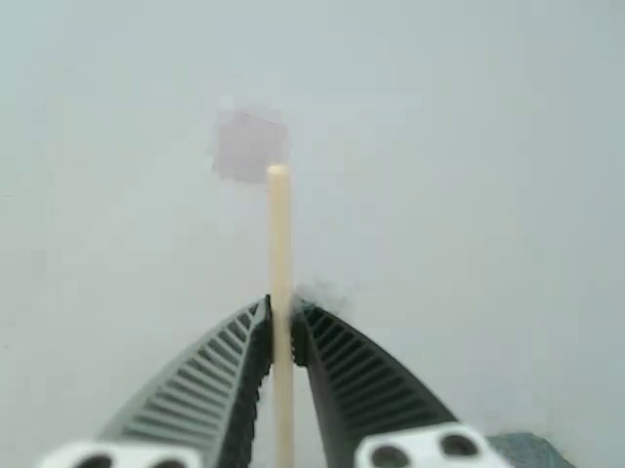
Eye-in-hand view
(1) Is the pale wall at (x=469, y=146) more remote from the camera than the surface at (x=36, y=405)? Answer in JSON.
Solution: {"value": true}
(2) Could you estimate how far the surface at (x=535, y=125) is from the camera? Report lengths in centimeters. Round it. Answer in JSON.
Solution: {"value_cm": 42}
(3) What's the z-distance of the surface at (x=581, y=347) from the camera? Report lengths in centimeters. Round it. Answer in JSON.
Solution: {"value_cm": 48}
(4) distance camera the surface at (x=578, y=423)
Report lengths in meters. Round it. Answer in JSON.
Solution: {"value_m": 0.49}
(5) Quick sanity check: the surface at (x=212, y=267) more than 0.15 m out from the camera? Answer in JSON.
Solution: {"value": true}
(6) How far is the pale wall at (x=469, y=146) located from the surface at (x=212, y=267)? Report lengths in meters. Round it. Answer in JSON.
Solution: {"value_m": 0.26}
